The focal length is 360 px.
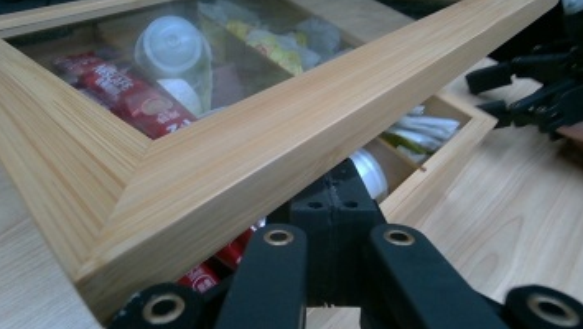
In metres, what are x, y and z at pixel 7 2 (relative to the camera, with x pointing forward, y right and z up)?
(1.539, -1.269, 0.724)

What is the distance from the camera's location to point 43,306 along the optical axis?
0.178 m

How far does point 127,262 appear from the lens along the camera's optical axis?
6.1cm

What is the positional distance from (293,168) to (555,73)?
0.345m

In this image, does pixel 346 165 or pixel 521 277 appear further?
pixel 521 277

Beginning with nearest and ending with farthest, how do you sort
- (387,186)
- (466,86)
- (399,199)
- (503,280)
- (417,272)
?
(417,272), (399,199), (387,186), (503,280), (466,86)

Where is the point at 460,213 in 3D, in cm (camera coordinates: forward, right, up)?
(26.9, 12.5, -3.6)

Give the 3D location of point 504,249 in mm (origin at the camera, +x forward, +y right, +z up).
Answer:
(253, 149, -59)

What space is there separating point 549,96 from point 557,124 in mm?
25

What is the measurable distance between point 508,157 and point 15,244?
376mm

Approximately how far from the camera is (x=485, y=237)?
0.257 metres

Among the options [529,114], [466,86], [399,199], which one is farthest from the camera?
[466,86]

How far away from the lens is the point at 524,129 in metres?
0.358

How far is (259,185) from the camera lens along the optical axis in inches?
3.01

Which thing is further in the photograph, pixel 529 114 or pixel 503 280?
pixel 529 114

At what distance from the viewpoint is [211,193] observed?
69 mm

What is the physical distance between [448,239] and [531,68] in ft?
0.678

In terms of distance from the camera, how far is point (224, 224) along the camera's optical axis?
0.243ft

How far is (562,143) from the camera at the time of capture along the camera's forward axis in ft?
1.152

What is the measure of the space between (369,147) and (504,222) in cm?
14.5

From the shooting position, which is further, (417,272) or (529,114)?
(529,114)

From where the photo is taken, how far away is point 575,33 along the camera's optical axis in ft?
0.894

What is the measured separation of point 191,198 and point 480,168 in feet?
0.979
